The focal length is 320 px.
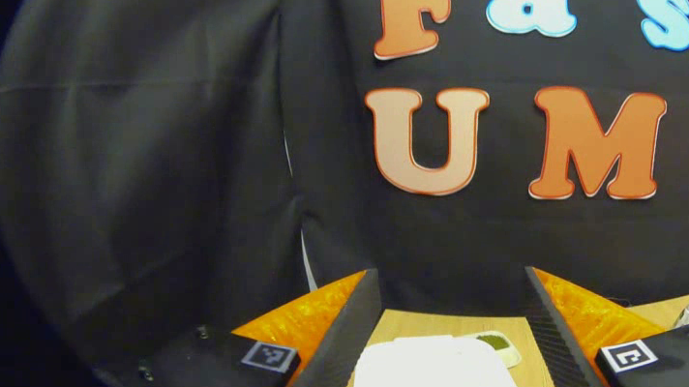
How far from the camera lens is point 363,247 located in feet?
3.330

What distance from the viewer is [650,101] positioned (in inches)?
17.03

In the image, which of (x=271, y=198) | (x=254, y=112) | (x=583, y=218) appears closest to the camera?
(x=583, y=218)

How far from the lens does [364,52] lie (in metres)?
0.794

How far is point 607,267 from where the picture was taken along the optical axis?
0.605 metres

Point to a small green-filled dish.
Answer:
[498,344]

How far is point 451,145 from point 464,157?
0.154 ft

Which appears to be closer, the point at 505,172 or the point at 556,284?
the point at 556,284

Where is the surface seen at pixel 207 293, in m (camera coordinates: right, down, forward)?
(-0.370, 0.292, 0.704)

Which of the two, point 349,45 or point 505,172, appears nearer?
point 505,172

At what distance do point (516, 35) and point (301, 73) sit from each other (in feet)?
2.122

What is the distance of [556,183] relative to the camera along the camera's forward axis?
0.618 m

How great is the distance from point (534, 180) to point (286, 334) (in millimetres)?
730

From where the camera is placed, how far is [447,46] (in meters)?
0.666

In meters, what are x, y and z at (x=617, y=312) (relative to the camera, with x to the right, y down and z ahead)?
(0.095, 0.059, 0.075)

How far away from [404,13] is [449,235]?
28.24 inches

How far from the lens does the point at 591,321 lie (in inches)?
3.04

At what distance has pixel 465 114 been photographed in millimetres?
684
